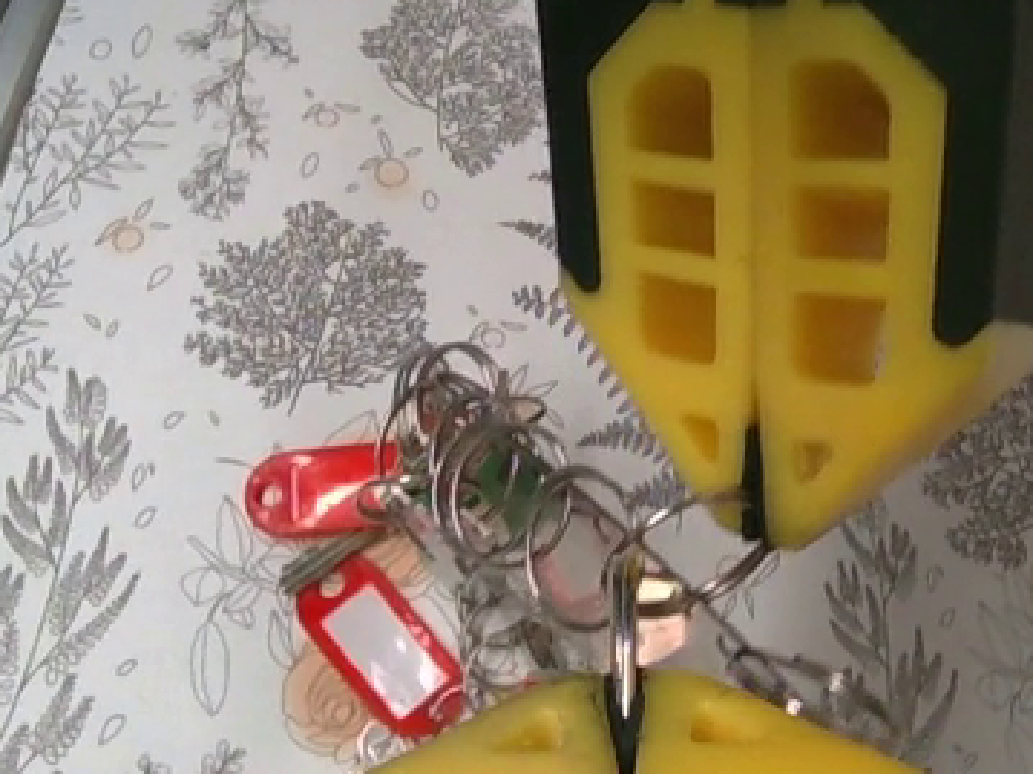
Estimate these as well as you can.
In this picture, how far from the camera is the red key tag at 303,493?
27.0 cm
